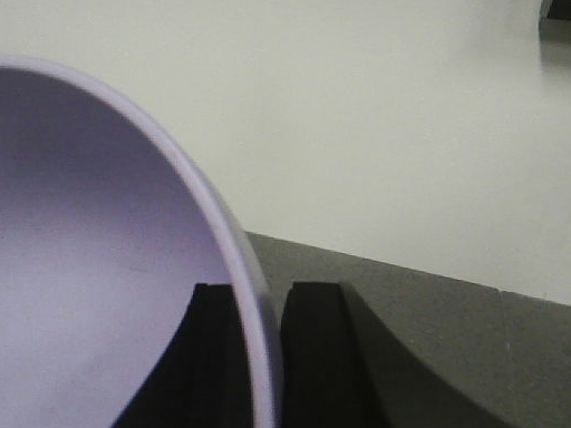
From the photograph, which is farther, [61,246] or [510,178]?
[510,178]

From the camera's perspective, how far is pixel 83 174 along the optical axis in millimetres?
139

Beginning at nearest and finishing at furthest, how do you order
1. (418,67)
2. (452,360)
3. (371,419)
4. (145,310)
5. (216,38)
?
(371,419) < (145,310) < (452,360) < (418,67) < (216,38)

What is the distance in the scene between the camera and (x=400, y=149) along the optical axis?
0.634 m

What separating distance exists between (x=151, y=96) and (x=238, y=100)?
120 mm

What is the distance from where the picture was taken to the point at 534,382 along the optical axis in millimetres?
526

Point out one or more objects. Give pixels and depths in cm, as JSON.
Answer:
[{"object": "lavender bowl", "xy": [50, 283], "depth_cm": 15.5}]

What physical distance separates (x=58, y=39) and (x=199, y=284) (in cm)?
70.3

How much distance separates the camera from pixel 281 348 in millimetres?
93

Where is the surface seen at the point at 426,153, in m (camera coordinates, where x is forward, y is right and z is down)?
(0.626, 0.159, -0.069)

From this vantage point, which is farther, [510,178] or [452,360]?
[510,178]

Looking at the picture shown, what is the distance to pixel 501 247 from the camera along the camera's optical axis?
2.118 feet

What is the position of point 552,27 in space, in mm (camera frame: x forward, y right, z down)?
(541, 261, -183)

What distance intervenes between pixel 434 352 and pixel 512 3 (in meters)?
0.350

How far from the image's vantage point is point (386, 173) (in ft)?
2.132

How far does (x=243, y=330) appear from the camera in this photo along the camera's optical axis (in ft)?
0.286

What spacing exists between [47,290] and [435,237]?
1.850 ft

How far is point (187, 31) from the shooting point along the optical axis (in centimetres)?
65.2
